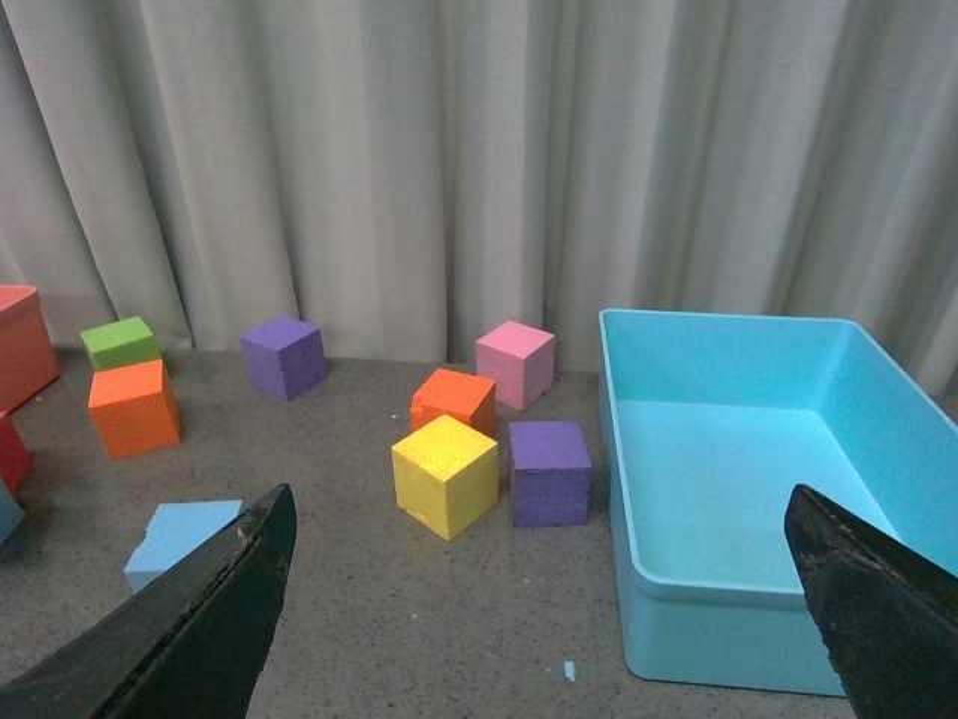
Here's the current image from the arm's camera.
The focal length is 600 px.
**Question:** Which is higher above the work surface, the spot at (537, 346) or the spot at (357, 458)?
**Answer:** The spot at (537, 346).

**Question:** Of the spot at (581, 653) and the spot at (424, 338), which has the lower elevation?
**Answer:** The spot at (581, 653).

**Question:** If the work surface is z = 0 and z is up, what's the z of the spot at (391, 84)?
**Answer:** 11.6 inches.

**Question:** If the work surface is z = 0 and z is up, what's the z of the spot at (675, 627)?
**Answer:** 2.4 inches.

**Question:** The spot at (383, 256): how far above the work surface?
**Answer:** 5.0 inches.

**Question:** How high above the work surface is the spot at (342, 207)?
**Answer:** 7.0 inches.

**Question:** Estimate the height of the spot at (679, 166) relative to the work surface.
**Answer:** 8.4 inches.

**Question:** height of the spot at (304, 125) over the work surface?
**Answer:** 10.1 inches.

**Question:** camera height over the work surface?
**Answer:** 13.7 inches.

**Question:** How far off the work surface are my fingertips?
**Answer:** 10.9 inches.

